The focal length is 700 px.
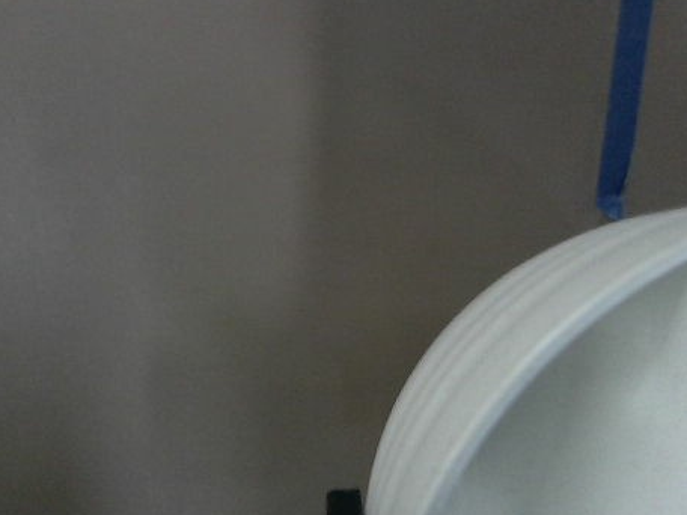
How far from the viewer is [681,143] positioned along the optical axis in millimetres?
203

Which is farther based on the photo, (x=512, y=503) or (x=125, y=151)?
(x=512, y=503)

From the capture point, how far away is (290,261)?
17.6cm

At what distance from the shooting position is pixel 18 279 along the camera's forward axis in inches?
6.22

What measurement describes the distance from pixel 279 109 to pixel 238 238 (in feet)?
0.11

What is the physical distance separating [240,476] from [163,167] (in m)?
0.08

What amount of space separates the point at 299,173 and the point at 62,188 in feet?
0.18

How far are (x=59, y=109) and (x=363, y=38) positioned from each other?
73 mm

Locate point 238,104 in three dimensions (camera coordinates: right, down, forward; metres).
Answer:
(-0.025, -0.036, 0.166)

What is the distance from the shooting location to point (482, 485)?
0.634 feet

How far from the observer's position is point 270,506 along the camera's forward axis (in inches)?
7.25

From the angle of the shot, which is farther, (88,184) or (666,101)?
(666,101)

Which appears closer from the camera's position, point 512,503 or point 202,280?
point 202,280

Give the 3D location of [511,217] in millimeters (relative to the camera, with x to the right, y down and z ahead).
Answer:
(45, -11, 191)

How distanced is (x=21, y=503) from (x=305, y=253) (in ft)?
0.30

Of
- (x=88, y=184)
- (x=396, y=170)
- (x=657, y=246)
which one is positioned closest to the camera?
(x=657, y=246)

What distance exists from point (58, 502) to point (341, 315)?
0.278ft

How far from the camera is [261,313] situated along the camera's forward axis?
0.17 meters

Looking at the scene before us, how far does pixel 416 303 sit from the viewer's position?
18.7 cm

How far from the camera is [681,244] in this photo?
0.14 m

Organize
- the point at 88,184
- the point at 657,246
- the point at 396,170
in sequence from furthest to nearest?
1. the point at 396,170
2. the point at 88,184
3. the point at 657,246

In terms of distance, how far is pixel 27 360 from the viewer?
0.16m

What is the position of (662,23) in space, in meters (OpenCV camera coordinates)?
(0.086, -0.063, 0.195)
